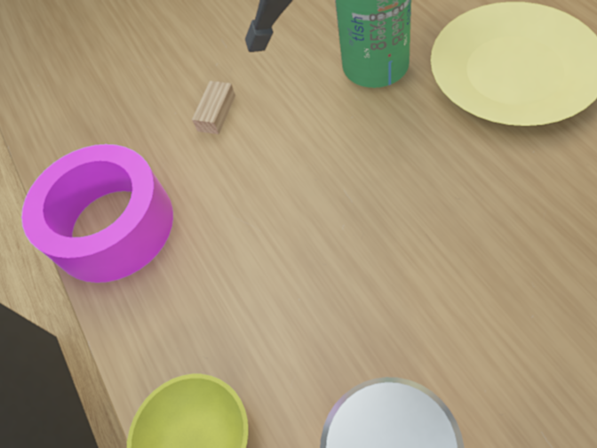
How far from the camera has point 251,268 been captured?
0.46 meters

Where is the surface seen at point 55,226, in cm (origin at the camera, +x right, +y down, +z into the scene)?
(-20.6, 0.2, 47.9)

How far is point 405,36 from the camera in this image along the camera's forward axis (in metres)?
0.50

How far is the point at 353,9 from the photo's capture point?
1.519 ft

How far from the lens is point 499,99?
0.51m

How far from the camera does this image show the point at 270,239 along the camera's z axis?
1.554 feet

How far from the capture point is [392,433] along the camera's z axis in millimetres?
278

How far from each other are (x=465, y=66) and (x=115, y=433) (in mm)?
1191

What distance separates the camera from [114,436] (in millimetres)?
1324

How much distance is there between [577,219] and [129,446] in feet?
1.26

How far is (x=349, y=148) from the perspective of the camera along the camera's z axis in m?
0.51

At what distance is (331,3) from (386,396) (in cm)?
47.4

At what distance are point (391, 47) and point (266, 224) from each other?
19.8 cm

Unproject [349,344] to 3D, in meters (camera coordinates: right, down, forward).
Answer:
(0.039, 0.092, 0.417)

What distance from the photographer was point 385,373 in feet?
1.32

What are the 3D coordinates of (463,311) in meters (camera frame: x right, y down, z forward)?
(0.128, 0.068, 0.415)
